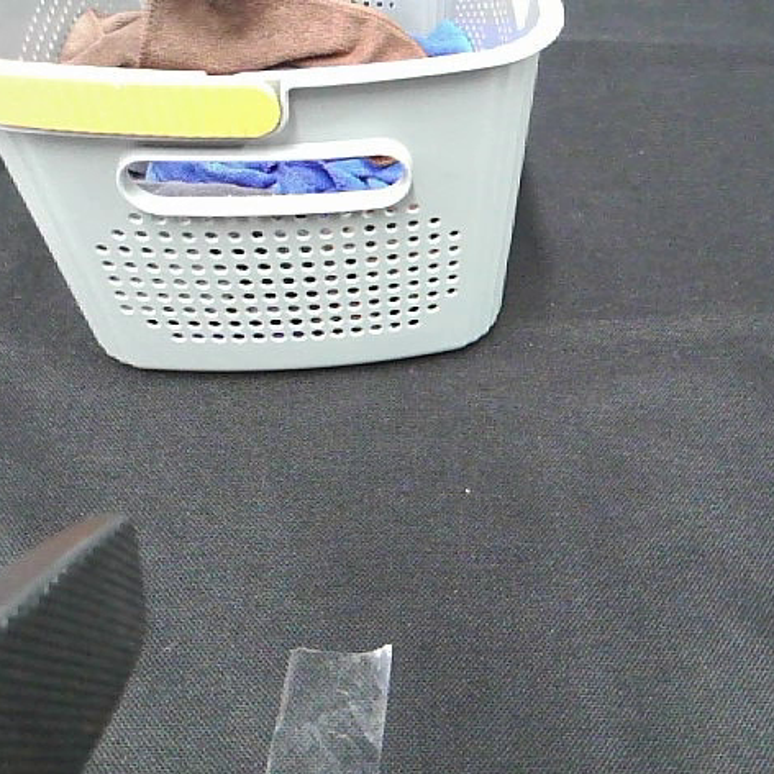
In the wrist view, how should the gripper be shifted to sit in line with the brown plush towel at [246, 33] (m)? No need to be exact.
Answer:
left 0.12m; up 0.08m
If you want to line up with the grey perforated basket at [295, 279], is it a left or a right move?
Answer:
left
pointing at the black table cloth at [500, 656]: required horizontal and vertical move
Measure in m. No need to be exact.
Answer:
right 0.02m; down 0.18m
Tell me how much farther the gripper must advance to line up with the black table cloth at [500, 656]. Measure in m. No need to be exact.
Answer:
about 0.19m
